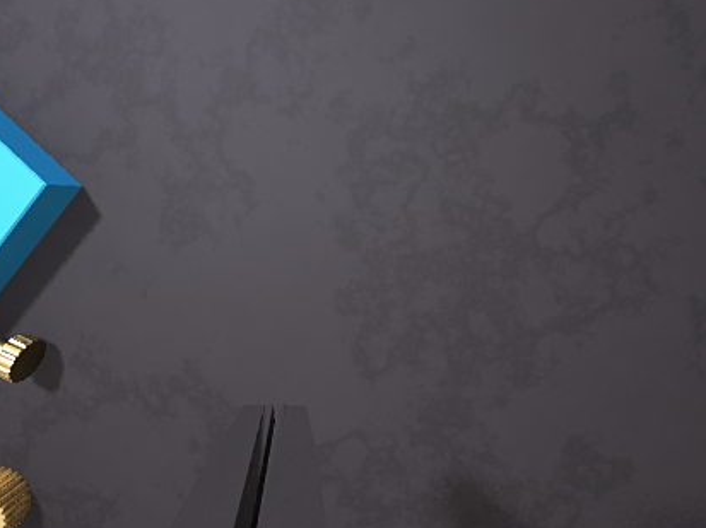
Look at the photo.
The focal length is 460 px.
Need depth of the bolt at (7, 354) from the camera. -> 18.3 cm
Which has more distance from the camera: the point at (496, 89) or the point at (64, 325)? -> The point at (64, 325)
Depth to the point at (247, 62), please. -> 17.6 cm
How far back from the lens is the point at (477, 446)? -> 18.8 cm
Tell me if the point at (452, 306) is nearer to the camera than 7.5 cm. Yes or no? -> No
